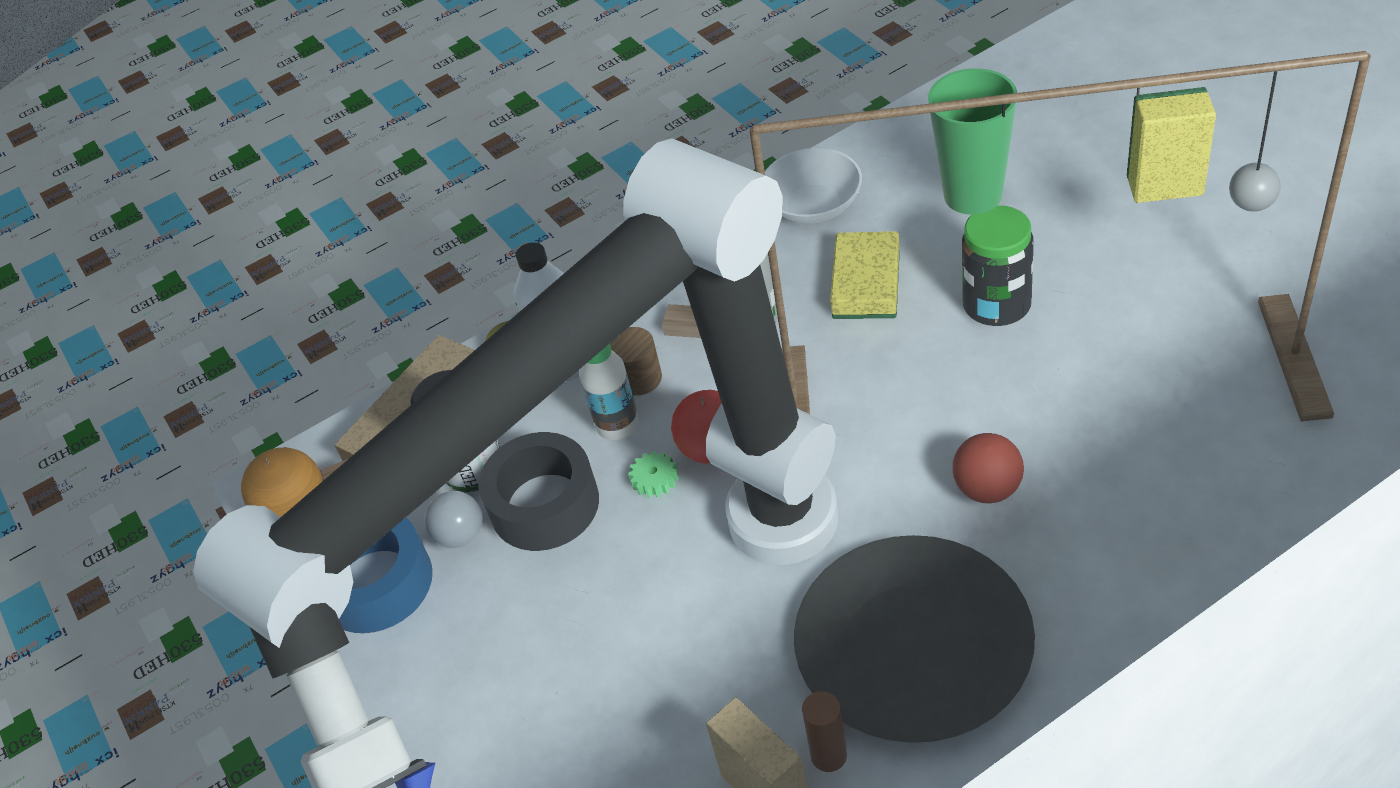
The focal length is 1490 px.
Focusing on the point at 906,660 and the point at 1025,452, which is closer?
the point at 906,660

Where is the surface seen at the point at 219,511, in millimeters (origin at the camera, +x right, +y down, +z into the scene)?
(-875, 214, 2709)

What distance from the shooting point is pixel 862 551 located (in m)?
1.386

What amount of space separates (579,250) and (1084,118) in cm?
144.6

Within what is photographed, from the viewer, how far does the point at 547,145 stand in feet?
10.690

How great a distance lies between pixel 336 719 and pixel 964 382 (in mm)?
726

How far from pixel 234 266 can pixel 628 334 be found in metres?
1.837

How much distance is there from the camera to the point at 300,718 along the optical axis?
2.399 metres

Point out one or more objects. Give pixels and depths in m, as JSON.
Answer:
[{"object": "box", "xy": [752, 751], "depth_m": 1.185}]

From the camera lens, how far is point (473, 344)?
1.661m

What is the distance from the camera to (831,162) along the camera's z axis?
5.695 ft

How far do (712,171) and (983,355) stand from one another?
56.5 centimetres

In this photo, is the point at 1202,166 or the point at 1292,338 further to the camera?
the point at 1292,338

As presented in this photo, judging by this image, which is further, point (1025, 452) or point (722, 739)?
point (1025, 452)

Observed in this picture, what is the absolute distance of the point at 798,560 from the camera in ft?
4.605

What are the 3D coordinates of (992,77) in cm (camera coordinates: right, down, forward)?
(25.3, -27.4, 128.7)

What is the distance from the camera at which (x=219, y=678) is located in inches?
97.33

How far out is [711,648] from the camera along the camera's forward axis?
136.3cm
